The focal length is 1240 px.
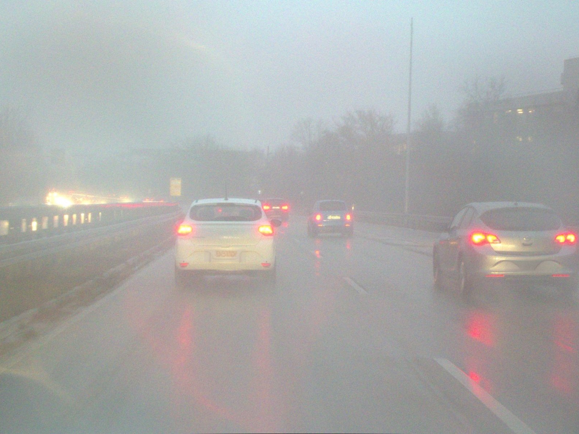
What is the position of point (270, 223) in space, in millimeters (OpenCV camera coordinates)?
(-297, 106, 19911)

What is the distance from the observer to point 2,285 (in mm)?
18303

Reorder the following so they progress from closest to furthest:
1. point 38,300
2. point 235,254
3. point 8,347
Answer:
point 8,347 < point 38,300 < point 235,254

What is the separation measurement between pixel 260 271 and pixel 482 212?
3892mm

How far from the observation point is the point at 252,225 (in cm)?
1979

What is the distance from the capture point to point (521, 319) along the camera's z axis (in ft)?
58.3

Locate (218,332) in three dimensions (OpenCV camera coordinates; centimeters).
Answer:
(-113, 182, 1965)

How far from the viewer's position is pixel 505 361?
17766 millimetres

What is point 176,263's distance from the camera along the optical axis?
64.7ft

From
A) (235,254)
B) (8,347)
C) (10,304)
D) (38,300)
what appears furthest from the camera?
(235,254)

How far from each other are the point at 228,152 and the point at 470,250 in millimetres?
4285

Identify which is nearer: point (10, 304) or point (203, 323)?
point (10, 304)

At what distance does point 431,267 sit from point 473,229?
815 millimetres

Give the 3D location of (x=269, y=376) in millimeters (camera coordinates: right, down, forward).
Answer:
(-312, 2513, 19704)

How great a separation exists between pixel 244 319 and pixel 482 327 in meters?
3.98

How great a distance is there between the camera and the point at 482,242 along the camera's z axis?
17.7 m

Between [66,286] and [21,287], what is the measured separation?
3.29 feet

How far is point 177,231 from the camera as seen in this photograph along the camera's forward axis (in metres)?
19.8

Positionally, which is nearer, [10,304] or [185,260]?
[10,304]

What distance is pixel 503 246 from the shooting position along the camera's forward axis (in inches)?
707

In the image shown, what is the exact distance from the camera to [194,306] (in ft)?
64.7

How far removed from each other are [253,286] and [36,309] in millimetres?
4894

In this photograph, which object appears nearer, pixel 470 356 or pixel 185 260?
pixel 470 356
